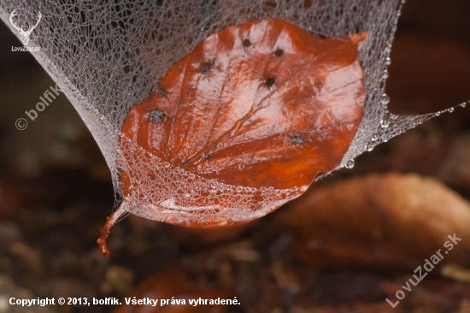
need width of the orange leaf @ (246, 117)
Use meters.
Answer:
0.037 metres
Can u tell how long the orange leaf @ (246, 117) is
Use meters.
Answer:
0.068 metres
